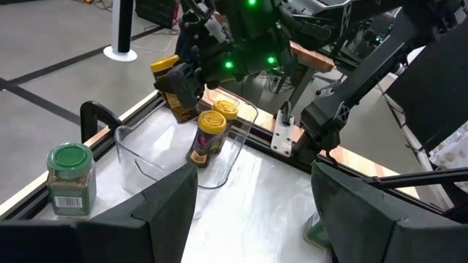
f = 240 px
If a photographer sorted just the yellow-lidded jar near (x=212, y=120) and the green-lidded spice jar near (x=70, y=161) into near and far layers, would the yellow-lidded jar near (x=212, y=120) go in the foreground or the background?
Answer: the background
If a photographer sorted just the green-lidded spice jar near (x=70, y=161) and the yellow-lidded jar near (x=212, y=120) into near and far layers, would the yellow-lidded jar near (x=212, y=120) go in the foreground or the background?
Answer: the background
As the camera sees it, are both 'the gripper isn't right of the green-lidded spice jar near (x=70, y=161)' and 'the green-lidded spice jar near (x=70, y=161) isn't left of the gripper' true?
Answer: no
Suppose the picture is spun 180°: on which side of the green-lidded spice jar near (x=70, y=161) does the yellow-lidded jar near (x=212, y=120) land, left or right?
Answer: left
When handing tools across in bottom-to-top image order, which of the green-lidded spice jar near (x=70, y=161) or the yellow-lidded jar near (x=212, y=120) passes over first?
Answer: the green-lidded spice jar
